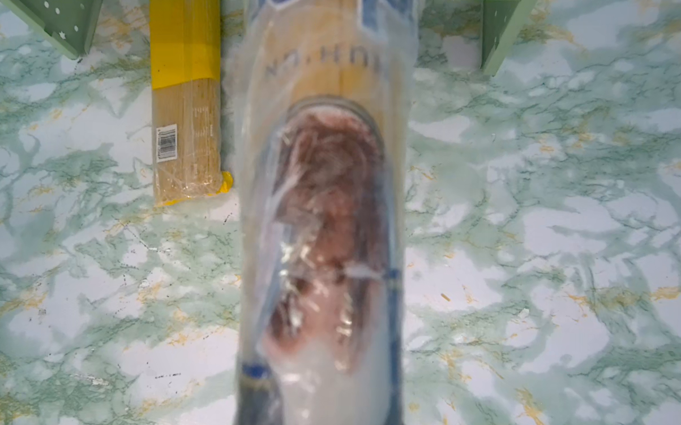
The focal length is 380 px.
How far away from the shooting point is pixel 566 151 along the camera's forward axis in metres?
0.405

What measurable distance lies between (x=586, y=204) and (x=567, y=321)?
0.357ft

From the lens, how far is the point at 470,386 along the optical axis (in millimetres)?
363

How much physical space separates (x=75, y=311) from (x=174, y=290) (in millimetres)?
115

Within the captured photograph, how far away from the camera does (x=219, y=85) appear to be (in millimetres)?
416

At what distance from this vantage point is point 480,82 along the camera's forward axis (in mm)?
424

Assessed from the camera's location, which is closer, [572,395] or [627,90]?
[572,395]

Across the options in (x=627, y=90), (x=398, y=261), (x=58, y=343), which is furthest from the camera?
(x=627, y=90)

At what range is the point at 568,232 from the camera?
389 mm

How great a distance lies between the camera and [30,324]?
39.3cm

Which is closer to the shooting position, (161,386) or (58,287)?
(161,386)

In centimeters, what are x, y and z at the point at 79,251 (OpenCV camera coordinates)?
(-29.8, 4.1, 40.8)

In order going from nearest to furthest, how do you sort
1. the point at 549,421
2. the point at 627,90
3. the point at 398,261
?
the point at 398,261
the point at 549,421
the point at 627,90

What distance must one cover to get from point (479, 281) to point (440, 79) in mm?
206

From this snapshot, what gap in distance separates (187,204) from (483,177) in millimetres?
318

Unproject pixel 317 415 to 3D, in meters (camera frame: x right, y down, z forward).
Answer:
(-0.003, 0.027, 0.053)

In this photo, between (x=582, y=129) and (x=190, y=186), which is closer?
(x=190, y=186)

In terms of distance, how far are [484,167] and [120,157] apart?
40.9 centimetres

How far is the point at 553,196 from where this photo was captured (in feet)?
1.301

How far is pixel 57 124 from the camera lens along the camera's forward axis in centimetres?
44.3

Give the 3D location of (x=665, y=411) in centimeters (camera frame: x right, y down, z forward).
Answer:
(27.9, 16.3, 35.3)

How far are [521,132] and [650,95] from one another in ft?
0.433

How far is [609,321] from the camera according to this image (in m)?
0.370
